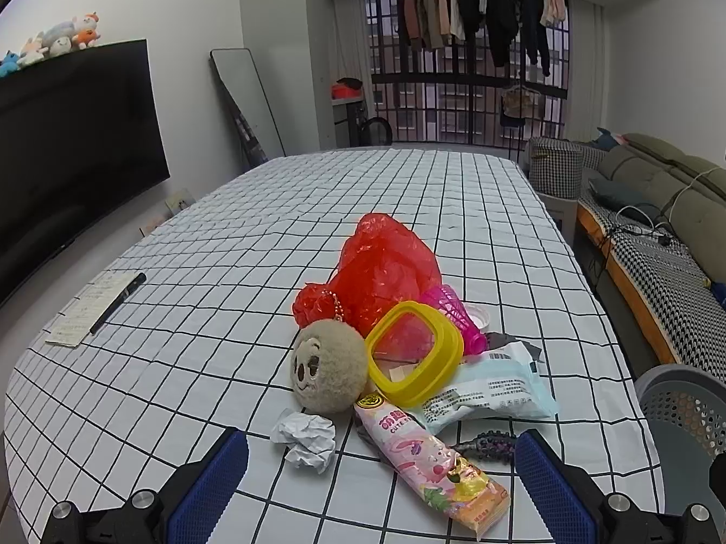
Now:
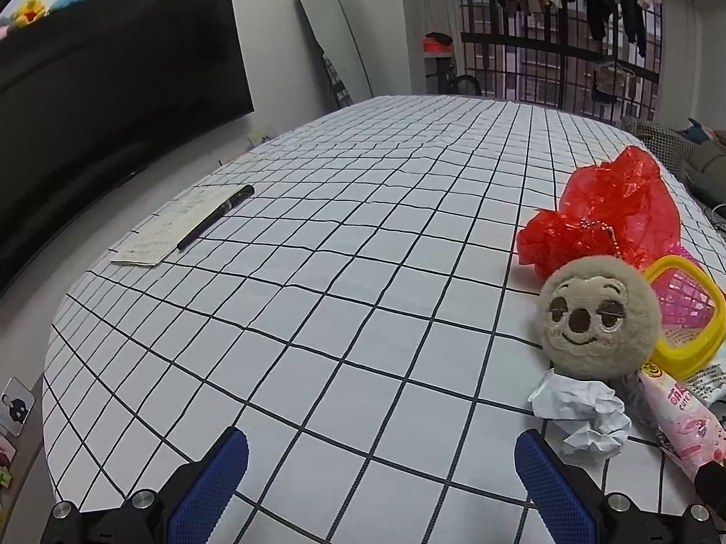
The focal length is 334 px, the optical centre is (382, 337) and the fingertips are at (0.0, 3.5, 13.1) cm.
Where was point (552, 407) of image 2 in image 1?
[276, 435]
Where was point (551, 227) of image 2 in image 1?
[304, 299]
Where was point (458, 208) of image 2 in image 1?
[279, 282]
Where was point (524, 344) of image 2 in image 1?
[287, 391]
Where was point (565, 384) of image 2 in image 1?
[287, 418]
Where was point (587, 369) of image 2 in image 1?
[312, 407]
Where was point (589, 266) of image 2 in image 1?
[309, 330]
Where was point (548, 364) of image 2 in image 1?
[299, 404]
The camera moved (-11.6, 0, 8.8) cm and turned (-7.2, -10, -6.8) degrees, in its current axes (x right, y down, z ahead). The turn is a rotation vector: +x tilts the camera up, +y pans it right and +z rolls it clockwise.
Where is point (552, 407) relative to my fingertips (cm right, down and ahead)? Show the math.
Match in image 1: (276, 435)
Lens distortion: too large to triangulate
Depth by eye ≈ 13.6 cm
Right of the camera ≈ 7.8 cm
Down from the camera ≈ 3.2 cm
Offset = (right, down, depth) - fingertips = (7.8, 3.2, 13.6) - (0.0, 3.5, 13.1) = (7.8, -0.3, 0.5) cm
Between the fingers? no
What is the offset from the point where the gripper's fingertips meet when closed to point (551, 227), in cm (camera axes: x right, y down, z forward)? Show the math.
Match in image 1: (304, 299)
Lens distortion: too large to triangulate
Depth by eye ≈ 18.1 cm
Right of the camera ≈ 10.6 cm
Down from the camera ≈ -6.9 cm
Offset = (right, down, depth) - fingertips = (10.6, -6.9, 18.1) - (0.0, 3.5, 13.1) = (10.6, -10.4, 5.0) cm
Between the fingers? no
